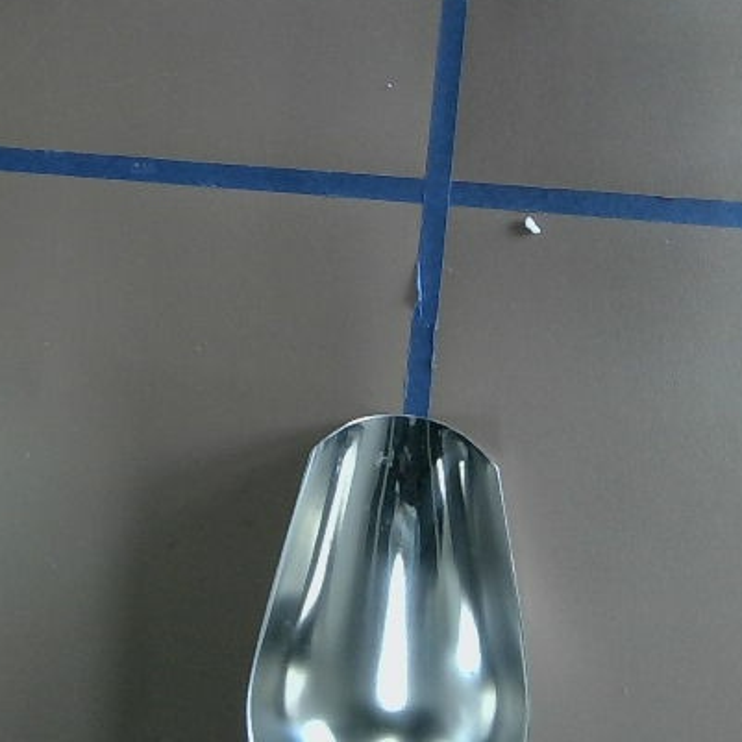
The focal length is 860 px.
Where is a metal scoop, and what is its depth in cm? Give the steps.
Position in the image: (389, 641)
Endpoints: (274, 579), (513, 579)
Size in pixels = 513 - 274 = 239 px
Physical size ≈ 8.9 cm
Depth = focal length * physical size / size in pixels = 860 * 8.9 / 239 = 32.0 cm
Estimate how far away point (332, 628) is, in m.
0.311
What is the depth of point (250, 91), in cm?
34.8
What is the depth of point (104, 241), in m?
0.352
